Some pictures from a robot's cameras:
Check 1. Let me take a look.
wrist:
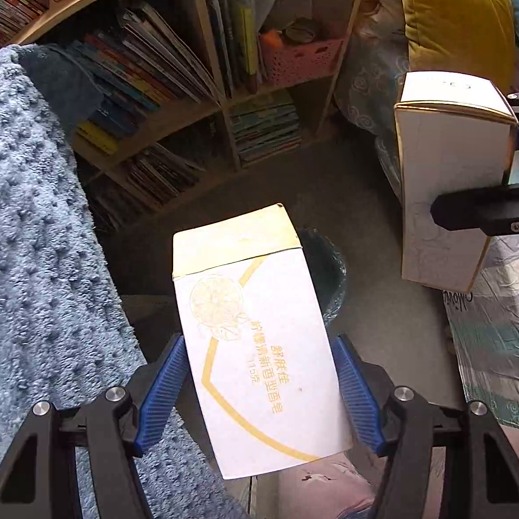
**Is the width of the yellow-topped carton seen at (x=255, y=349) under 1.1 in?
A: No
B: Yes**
A

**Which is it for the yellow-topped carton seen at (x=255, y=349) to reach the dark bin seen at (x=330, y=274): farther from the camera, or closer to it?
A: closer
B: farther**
B

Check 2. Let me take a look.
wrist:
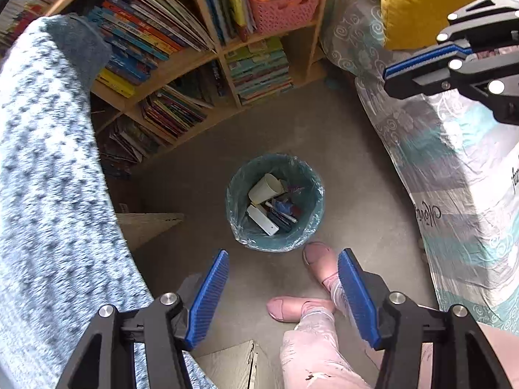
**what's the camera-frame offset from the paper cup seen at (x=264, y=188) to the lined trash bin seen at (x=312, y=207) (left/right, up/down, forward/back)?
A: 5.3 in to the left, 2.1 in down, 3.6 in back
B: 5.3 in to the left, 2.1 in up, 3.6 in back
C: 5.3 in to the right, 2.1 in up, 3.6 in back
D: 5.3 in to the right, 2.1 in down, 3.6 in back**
D

